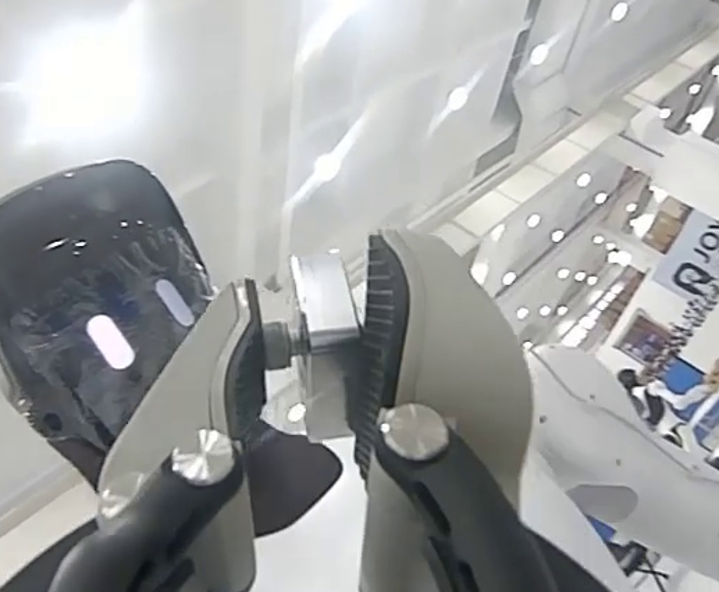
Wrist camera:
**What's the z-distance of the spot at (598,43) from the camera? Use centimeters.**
705.6 centimeters

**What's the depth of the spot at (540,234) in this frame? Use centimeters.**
725.6 centimeters

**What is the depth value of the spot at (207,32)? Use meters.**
4.040 meters

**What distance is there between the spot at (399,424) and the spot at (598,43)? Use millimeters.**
7849 millimeters

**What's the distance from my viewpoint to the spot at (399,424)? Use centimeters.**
9.2 centimeters

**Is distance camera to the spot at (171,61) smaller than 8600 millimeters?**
yes

